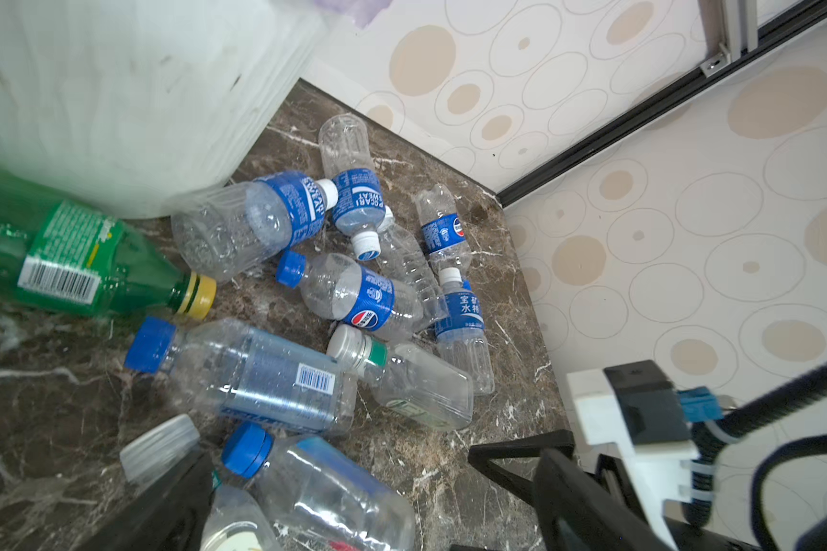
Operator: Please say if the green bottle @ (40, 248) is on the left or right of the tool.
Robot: left
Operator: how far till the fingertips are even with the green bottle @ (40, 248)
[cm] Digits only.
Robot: 9.9
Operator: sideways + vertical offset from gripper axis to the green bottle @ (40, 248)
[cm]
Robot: left by 17.0; up by 3.0
